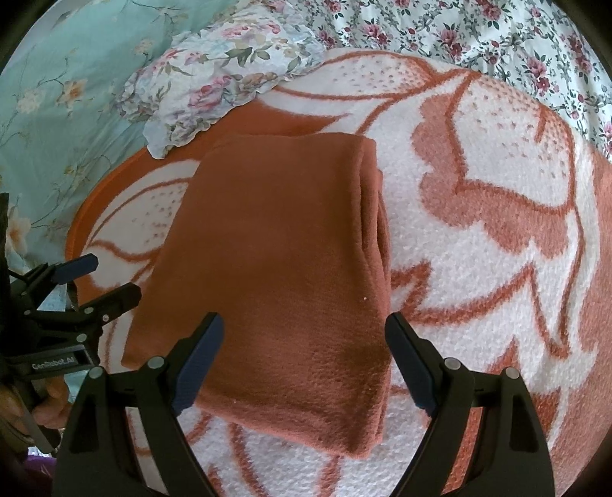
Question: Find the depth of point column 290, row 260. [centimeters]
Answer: about 17.3cm

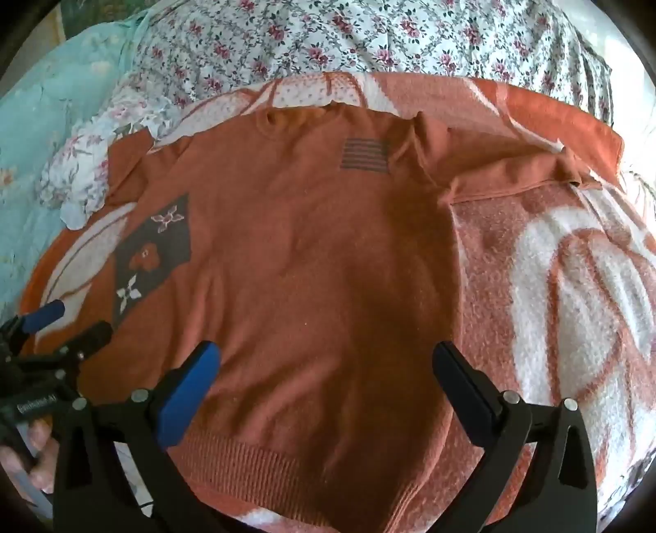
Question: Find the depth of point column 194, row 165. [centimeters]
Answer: about 39.7cm

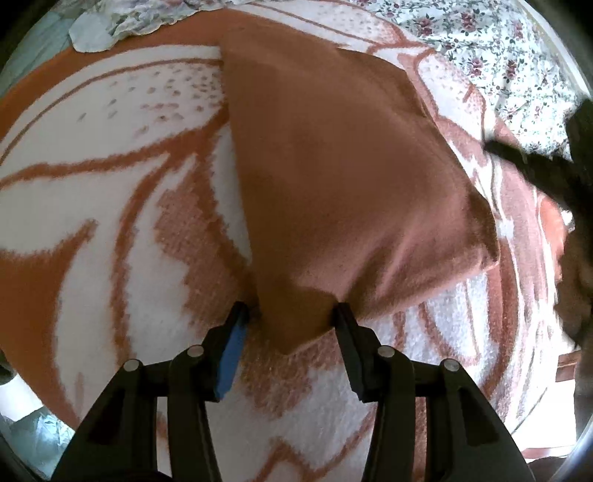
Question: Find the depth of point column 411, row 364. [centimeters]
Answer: about 6.6cm

